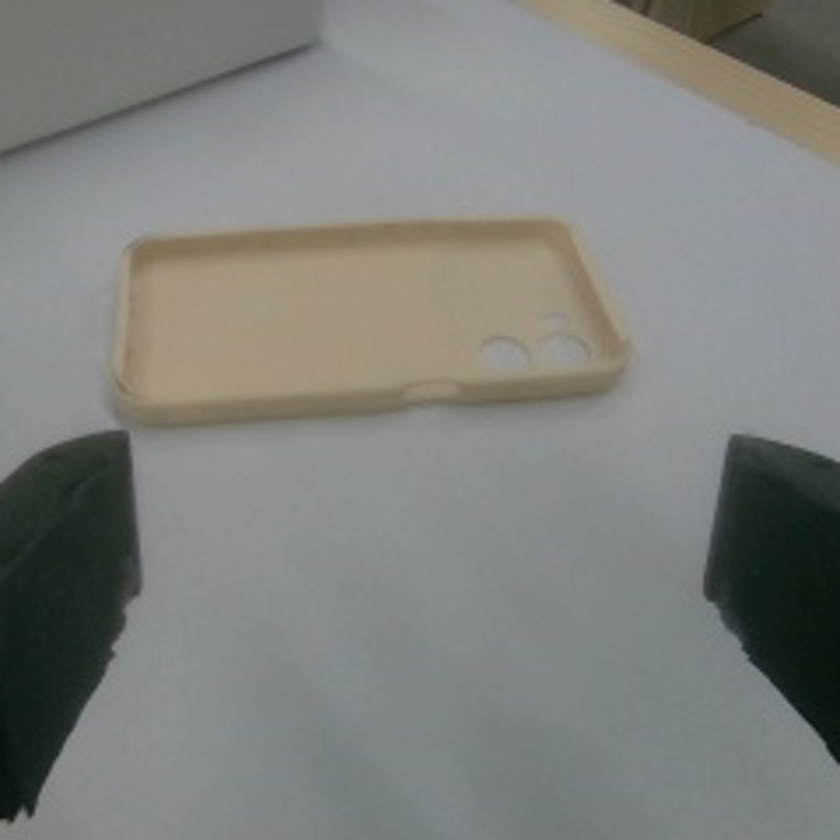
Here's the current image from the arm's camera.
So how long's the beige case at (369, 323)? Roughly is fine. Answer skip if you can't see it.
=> The estimated length of the beige case at (369, 323) is 17 cm.
